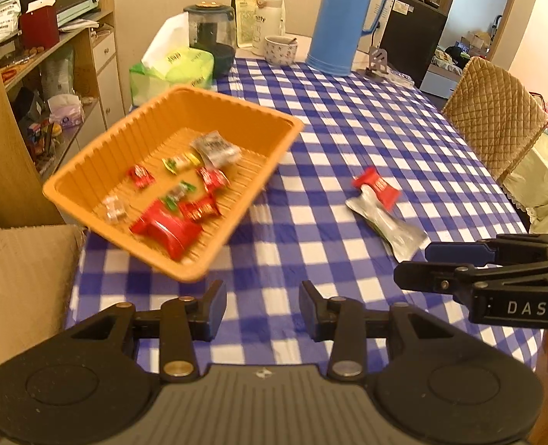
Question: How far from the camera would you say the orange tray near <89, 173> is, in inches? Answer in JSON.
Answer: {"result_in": 11.3}

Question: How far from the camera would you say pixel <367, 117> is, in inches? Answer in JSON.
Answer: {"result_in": 21.9}

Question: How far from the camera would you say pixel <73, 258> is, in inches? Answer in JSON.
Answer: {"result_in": 23.7}

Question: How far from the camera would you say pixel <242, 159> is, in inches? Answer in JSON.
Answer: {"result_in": 15.8}

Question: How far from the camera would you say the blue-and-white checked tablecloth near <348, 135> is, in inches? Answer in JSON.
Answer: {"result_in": 19.3}

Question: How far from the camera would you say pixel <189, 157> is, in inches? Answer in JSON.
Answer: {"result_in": 14.8}

